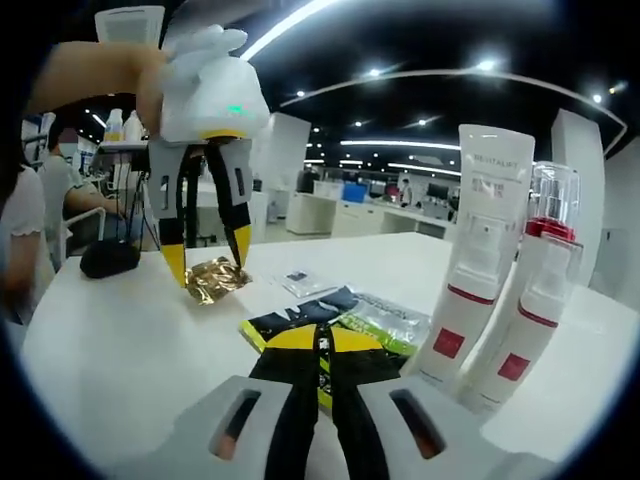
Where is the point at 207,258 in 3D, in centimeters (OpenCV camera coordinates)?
(-18.0, 3.4, 29.2)

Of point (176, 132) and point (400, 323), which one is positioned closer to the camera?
point (176, 132)

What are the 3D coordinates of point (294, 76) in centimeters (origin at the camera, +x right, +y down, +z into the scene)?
(-49.4, -268.8, 280.0)

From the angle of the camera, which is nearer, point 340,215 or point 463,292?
point 463,292

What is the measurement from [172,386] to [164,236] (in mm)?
115

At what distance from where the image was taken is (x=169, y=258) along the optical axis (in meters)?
0.145

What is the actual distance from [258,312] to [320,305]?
70 millimetres

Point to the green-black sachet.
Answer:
[345, 324]

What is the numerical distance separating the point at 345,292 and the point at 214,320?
166 mm

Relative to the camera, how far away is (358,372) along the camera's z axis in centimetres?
7.0

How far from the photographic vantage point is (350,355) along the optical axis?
0.083 metres

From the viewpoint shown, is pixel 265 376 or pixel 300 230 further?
pixel 300 230

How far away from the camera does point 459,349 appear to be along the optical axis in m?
0.086

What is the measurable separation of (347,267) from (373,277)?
0.055 m

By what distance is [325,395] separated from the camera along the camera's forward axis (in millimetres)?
109

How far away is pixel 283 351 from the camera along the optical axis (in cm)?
8.3

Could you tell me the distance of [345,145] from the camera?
504.9cm

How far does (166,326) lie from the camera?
0.138m
